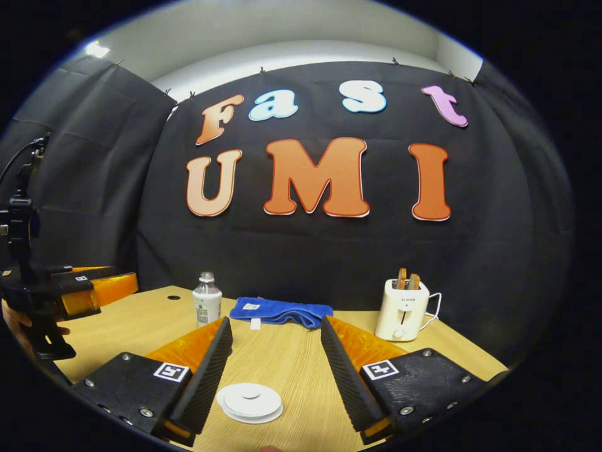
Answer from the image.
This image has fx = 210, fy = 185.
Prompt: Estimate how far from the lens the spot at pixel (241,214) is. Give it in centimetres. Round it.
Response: Looks like 72 cm.

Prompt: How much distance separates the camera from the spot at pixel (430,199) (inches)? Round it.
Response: The depth is 22 in.

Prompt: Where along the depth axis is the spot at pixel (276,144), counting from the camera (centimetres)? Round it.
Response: About 71 cm.

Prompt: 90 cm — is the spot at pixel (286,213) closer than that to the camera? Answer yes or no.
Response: yes

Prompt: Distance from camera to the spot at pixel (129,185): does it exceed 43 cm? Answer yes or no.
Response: yes

